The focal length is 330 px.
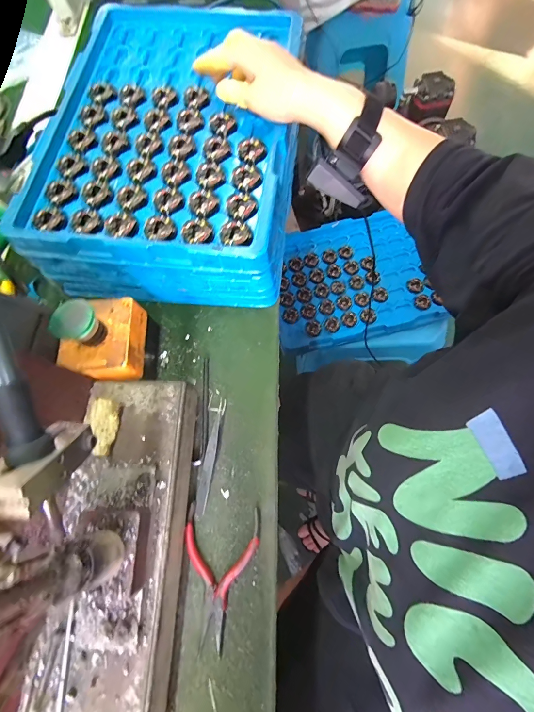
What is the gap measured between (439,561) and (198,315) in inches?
12.97

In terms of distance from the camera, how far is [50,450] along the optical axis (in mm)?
193

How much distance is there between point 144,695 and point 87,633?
2.49 inches

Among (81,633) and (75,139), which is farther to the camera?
(75,139)

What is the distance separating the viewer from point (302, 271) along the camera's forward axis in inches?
27.96

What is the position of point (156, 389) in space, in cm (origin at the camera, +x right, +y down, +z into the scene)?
(-10.6, 3.3, 32.4)

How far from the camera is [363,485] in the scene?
0.261 meters

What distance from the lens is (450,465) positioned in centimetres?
20.3

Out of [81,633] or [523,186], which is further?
[81,633]

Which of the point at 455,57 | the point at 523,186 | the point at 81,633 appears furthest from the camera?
the point at 455,57

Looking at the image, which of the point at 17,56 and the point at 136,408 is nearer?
the point at 136,408

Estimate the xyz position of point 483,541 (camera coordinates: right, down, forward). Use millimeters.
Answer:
(124, 106, 179)

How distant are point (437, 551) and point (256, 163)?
39.4cm

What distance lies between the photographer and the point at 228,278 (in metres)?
0.347

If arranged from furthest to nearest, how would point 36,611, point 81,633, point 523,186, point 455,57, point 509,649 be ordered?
point 455,57 > point 81,633 > point 523,186 > point 36,611 > point 509,649

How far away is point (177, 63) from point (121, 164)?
17.0cm

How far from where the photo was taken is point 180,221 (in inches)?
13.60

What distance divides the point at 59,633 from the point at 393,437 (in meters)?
0.303

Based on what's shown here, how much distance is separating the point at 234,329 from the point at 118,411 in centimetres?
14.9

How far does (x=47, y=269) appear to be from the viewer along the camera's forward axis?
384 millimetres

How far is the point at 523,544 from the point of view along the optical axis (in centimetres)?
16.2

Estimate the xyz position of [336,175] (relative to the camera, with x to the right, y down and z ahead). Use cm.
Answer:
(7.9, -20.1, 36.8)

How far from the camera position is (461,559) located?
187mm
